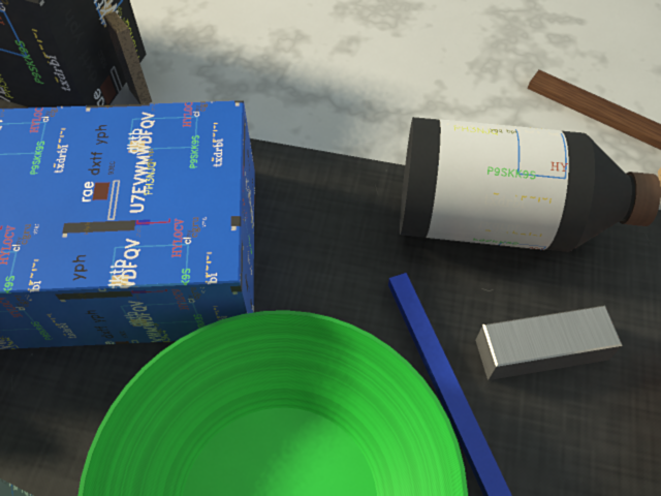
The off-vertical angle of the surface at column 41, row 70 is 0 degrees.
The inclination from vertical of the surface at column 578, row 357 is 1 degree.
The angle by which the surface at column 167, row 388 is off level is 53 degrees.
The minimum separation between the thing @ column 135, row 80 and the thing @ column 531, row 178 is 18.1 centimetres.
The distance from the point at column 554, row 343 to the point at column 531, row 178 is 8.7 centimetres.
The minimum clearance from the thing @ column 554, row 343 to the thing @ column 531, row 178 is 3.4 centimetres.
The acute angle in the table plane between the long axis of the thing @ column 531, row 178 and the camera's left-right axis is 7 degrees.
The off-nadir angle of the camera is 31 degrees.
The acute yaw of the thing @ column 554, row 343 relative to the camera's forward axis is 80 degrees.
